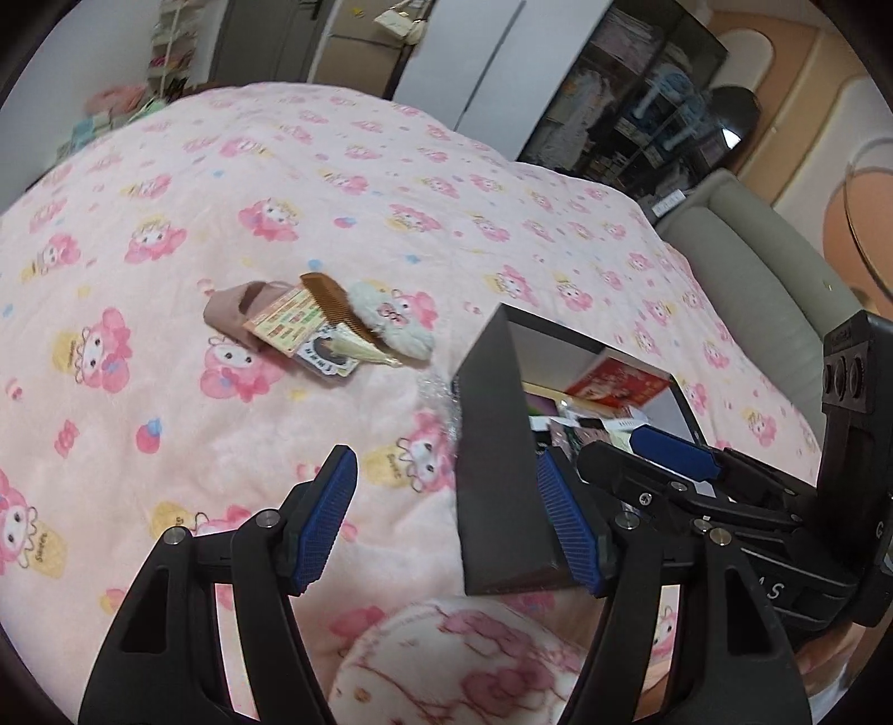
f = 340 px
Give the horizontal direction the brown pouch has to move in to be centred in the image.
[A] right
[B] left
Answer: [A]
Horizontally, relative to the brown pouch, is the fluffy white plush left or right in the picture?
[A] left
[B] right
Answer: [B]
What should the robot do to move the fluffy white plush at (391, 325) to where the brown comb at (335, 303) is? Give the distances along the camera's left/right, up/down and forward/back.
[A] 6.6 cm right, then 2.8 cm up, then 2.1 cm forward
[B] 6.6 cm left, then 2.8 cm up, then 2.1 cm forward
[C] 6.6 cm right, then 2.8 cm down, then 2.1 cm forward
[D] 6.6 cm left, then 2.8 cm down, then 2.1 cm forward
Answer: [B]
If the flat card at (285, 323) marks the destination, how far should the brown comb at (335, 303) travel left/right, up/down and forward/back as the camera sees it?
[A] 3.0 cm right, then 2.8 cm up, then 6.2 cm back
[B] 3.0 cm right, then 2.8 cm down, then 6.2 cm back
[C] 3.0 cm left, then 2.8 cm up, then 6.2 cm back
[D] 3.0 cm left, then 2.8 cm down, then 6.2 cm back
Answer: [D]
